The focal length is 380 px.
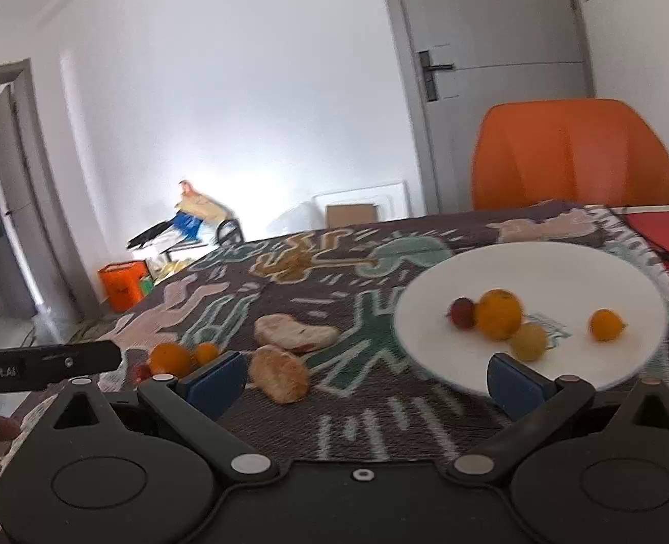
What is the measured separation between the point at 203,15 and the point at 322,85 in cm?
82.3

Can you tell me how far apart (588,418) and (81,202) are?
116.34 inches

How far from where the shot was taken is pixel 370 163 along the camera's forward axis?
1730 millimetres

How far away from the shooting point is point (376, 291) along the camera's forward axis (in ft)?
1.26

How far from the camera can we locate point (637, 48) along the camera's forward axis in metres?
0.80

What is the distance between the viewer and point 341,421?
24.0 cm

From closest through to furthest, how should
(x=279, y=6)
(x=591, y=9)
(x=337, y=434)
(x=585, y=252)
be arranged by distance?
(x=337, y=434)
(x=585, y=252)
(x=591, y=9)
(x=279, y=6)

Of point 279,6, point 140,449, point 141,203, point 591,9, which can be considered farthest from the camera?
point 141,203

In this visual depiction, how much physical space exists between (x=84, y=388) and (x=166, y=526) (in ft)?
0.17

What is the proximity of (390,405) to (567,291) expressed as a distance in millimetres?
180

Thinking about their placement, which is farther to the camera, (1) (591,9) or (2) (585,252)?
(1) (591,9)

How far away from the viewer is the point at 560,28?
1198 mm

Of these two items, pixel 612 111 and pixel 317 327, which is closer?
pixel 317 327

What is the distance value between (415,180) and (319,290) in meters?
1.41

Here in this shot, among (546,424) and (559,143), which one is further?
(559,143)

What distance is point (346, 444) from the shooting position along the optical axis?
220 millimetres

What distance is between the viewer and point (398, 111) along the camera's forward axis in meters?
1.59

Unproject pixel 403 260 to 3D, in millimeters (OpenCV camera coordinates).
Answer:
(81, -14, 443)

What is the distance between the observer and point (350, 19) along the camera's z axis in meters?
1.45

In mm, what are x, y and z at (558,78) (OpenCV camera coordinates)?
(977, -860, 1307)

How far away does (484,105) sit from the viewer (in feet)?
4.81

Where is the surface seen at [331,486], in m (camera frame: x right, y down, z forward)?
(-0.001, 0.034, 0.053)

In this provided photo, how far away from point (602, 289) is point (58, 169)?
2934 mm
